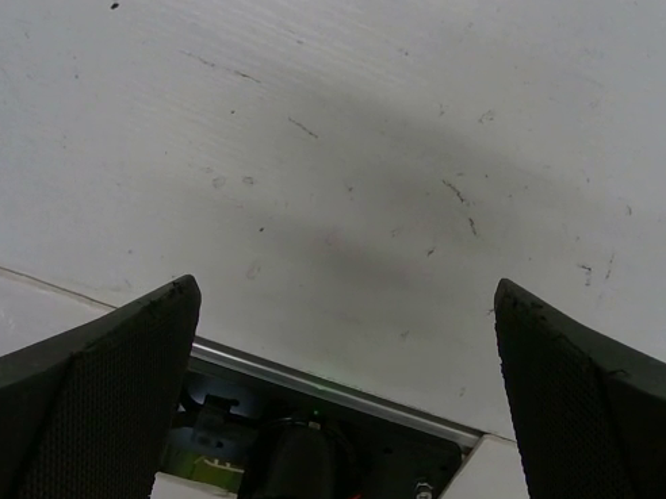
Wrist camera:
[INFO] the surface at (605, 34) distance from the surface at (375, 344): 0.198 m
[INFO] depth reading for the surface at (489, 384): 0.318 m
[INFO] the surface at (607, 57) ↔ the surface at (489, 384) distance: 0.194 m
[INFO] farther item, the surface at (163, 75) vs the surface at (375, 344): the surface at (375, 344)
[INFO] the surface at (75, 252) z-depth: 0.300 m
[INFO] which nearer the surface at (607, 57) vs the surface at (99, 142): the surface at (607, 57)
